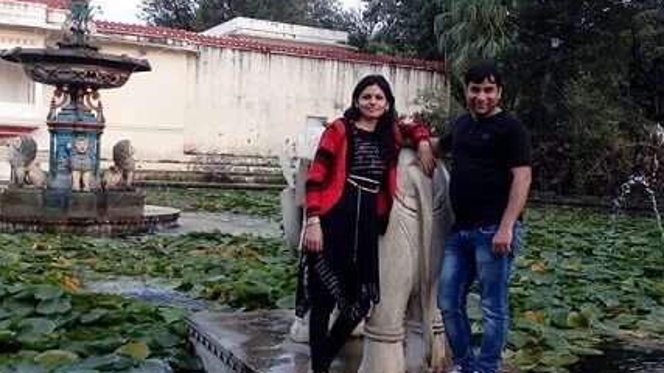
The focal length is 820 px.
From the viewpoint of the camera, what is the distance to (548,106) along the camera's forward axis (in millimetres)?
17690

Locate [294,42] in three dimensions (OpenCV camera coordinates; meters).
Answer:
(-1.14, -4.45, 25.36)

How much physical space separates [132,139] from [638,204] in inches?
472

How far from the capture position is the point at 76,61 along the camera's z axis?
959 cm

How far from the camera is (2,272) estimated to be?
206 inches

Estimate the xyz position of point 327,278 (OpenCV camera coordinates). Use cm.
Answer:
(-1, 32, 289)

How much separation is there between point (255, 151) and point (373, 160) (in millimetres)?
18761

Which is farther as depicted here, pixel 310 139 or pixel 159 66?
pixel 159 66

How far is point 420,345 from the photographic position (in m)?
3.24

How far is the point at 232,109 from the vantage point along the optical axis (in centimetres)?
2133

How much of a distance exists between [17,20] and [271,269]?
15.0 m

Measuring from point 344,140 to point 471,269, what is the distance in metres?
0.67

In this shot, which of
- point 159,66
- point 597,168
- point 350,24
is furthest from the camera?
point 350,24

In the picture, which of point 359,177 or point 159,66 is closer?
point 359,177

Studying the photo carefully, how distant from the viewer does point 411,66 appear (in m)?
22.7

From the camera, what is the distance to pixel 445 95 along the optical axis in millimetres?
21871

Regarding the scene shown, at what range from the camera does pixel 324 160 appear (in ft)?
9.37

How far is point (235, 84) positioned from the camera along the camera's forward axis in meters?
21.3

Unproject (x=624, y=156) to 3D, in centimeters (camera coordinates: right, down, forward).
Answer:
(567, -59, 1550)

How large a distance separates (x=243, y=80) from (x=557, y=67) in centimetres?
813

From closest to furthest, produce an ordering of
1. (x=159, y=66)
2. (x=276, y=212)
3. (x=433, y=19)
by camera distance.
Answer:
(x=276, y=212)
(x=159, y=66)
(x=433, y=19)

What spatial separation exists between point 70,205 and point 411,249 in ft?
23.1

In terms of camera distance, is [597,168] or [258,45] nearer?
[597,168]
